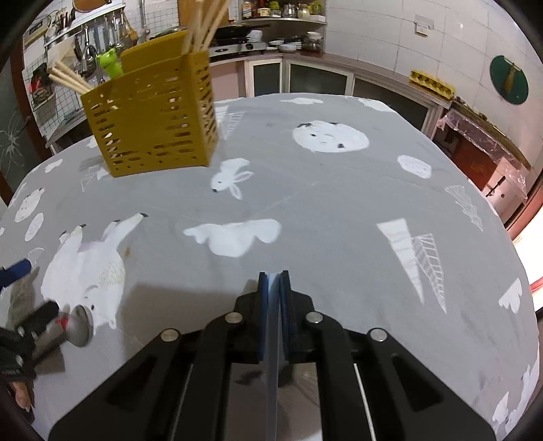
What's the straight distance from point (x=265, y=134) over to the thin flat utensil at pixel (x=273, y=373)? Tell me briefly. Roughly 267 mm.
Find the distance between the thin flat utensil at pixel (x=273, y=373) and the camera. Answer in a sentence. I'd say 95 mm.
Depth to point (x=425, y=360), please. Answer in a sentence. Its depth is about 95 mm.
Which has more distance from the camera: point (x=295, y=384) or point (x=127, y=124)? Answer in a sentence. Point (x=127, y=124) sits farther back.
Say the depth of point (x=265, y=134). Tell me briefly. Somewhere near 267 mm.
